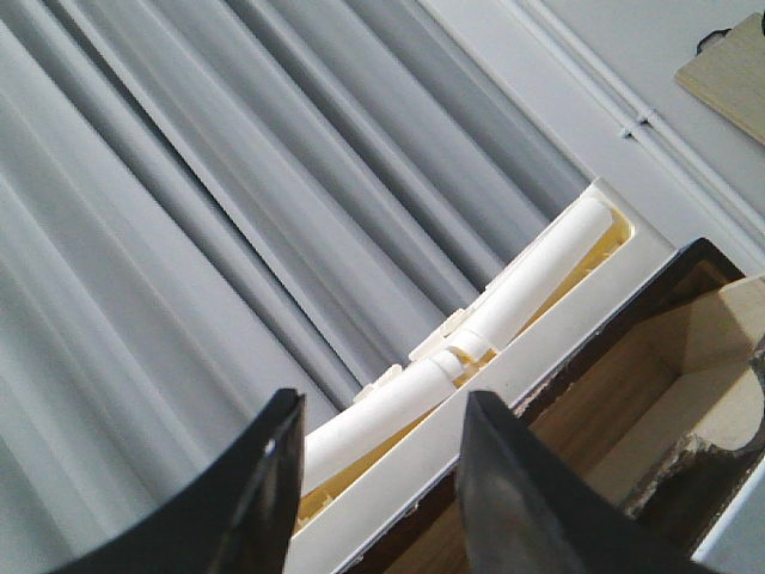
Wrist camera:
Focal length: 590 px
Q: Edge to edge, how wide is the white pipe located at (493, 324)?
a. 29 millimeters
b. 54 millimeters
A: a
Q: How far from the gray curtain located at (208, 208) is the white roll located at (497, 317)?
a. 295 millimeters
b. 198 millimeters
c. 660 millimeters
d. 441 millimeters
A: c
